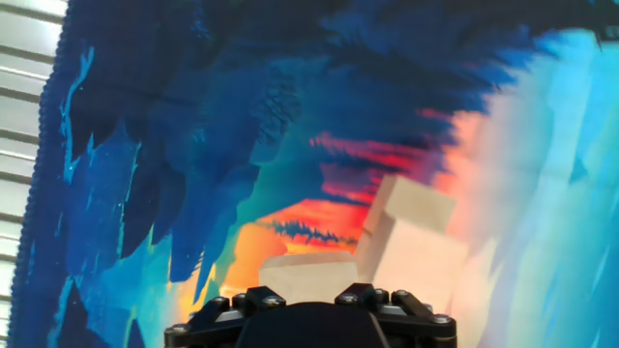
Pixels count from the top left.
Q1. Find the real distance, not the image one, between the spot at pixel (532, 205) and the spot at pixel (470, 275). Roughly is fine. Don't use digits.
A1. ninety-eight millimetres

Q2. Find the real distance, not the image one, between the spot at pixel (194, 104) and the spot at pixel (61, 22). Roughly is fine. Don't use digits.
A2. one hundred fifty-one millimetres

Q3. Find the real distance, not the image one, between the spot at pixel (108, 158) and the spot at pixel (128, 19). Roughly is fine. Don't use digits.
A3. one hundred thirty-seven millimetres

